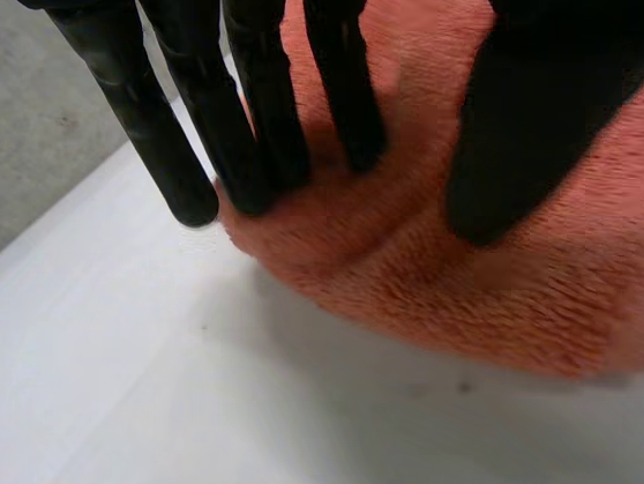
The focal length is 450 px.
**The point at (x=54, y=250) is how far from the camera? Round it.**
Approx. 0.42 meters.

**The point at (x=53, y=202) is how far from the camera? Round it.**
Approx. 0.64 meters.

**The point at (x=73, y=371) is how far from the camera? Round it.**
Approx. 0.24 meters.

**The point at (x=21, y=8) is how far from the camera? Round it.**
Approx. 0.61 meters.

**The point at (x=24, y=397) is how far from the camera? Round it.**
Approx. 0.24 meters.

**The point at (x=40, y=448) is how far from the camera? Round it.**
Approx. 0.20 meters.

